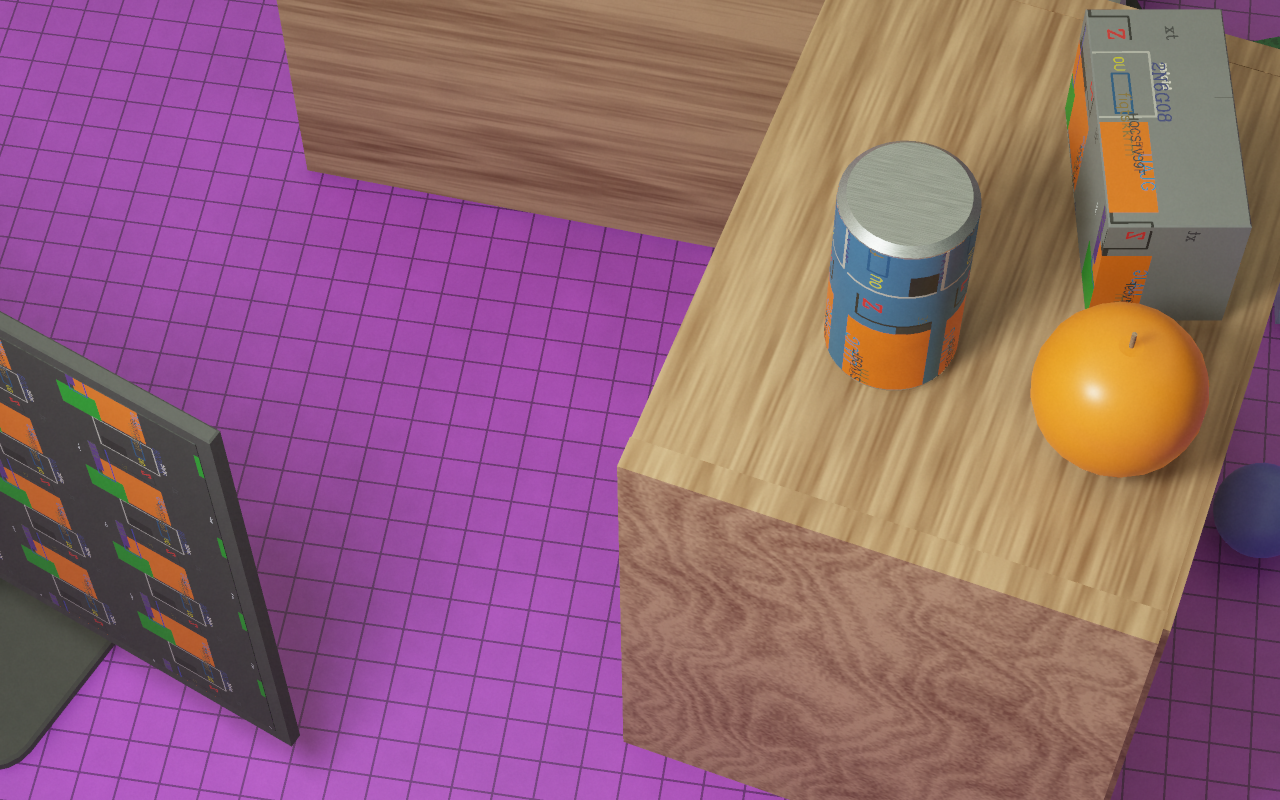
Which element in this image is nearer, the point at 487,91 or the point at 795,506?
the point at 795,506

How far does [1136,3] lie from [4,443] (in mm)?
843

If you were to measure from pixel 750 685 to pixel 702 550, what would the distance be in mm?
136

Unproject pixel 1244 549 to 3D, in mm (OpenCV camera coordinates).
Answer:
(357, 88, 1631)

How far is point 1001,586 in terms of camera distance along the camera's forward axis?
1290mm

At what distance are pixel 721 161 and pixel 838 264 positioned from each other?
0.417 m

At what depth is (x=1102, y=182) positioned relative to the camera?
4.315ft

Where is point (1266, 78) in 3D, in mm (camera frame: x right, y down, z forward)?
(328, -168, 1445)

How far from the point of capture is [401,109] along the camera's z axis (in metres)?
1.724

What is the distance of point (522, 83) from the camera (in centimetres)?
167.2

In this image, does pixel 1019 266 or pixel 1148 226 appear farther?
pixel 1019 266

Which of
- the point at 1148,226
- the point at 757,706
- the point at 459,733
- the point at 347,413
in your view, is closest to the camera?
the point at 1148,226

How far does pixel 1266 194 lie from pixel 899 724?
0.332m

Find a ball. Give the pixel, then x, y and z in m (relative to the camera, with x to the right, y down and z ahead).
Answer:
(1250, 510), at (0.357, 0.065, 1.616)

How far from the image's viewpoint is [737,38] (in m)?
1.588

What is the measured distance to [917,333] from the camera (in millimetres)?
1299

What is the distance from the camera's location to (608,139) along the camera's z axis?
170.0 centimetres

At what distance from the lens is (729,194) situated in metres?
1.720

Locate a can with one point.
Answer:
(900, 264)
